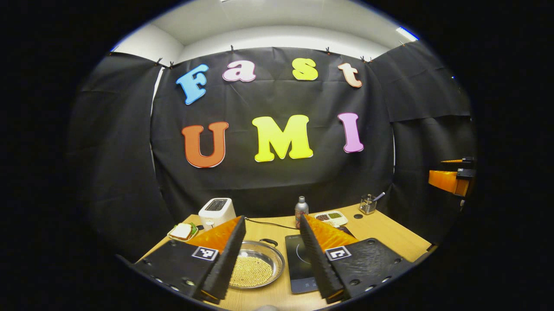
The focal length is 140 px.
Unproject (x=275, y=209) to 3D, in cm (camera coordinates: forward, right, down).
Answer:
(75.4, -0.7, 33.9)

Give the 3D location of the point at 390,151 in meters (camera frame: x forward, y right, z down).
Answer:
(0.794, 0.868, -0.056)

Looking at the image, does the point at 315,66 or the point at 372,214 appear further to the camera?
the point at 315,66

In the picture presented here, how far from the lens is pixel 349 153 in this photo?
0.785 m

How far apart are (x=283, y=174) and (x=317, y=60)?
100.1cm

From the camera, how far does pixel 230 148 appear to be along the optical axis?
73.9 cm

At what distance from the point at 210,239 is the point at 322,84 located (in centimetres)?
101.3

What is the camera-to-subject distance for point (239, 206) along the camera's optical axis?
2.430 ft

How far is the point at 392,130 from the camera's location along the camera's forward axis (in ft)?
2.595

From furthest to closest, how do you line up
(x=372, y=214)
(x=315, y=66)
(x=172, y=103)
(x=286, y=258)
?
(x=315, y=66) > (x=172, y=103) > (x=372, y=214) > (x=286, y=258)

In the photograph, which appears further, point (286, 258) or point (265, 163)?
point (265, 163)

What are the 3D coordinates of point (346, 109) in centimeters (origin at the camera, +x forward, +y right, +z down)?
(78.8, 47.2, -37.1)

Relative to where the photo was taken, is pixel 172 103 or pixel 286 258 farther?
pixel 172 103

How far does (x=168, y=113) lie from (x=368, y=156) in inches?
55.29

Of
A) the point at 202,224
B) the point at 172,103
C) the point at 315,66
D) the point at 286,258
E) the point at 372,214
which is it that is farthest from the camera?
the point at 315,66

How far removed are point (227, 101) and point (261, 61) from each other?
1.442ft

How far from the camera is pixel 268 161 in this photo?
0.755 metres

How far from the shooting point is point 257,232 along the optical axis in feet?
1.789

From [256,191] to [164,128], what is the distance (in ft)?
2.545

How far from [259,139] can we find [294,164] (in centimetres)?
24.8

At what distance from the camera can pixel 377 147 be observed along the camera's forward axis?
2.599 ft

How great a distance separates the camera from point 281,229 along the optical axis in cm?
56.2

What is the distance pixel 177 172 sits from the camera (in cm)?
70.7
